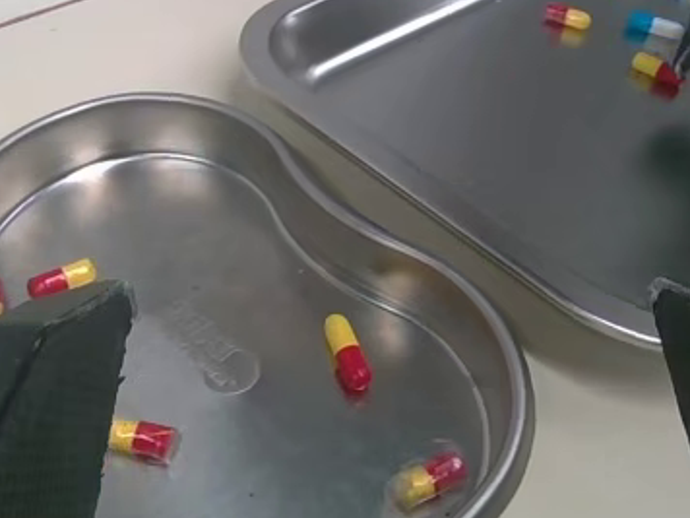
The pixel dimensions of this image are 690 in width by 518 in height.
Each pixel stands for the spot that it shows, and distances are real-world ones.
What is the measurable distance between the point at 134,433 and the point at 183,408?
1.5 cm

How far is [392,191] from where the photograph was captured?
22.9 cm

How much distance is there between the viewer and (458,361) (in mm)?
204

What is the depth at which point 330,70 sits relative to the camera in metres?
0.302

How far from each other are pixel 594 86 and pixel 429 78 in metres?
0.067

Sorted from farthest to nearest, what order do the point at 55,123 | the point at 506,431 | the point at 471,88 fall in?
the point at 471,88, the point at 55,123, the point at 506,431

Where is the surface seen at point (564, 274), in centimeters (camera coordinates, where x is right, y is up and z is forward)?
(5.8, -0.4, 20.2)

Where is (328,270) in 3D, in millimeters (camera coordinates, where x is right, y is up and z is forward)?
(-5, -4, 224)

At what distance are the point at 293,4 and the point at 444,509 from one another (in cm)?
19.9

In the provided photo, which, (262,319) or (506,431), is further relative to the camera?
(262,319)

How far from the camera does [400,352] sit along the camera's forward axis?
8.13 inches

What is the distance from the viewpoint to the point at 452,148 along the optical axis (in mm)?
272

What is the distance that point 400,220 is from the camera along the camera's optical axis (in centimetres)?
23.2

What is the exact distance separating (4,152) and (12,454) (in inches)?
7.32

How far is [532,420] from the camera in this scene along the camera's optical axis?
173mm

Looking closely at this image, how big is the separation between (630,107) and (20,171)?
0.734 ft

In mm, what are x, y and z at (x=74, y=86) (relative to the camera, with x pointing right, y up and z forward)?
(-103, 65, 285)

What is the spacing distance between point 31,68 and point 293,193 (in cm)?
13.6

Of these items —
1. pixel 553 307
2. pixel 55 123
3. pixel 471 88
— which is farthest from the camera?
pixel 471 88

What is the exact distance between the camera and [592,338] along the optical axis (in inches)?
8.32

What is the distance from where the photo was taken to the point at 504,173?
26.4 cm

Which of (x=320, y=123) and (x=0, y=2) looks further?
(x=0, y=2)
